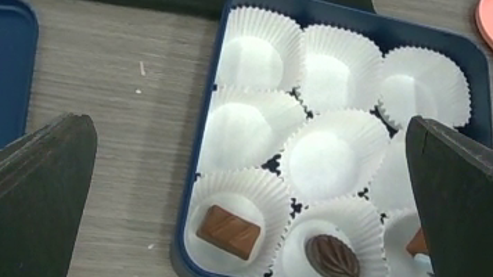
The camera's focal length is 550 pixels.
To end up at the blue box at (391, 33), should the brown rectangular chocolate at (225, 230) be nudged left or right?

Right.

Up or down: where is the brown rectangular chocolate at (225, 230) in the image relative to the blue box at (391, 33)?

Down.

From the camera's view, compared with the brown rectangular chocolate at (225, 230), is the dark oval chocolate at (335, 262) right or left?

Right.

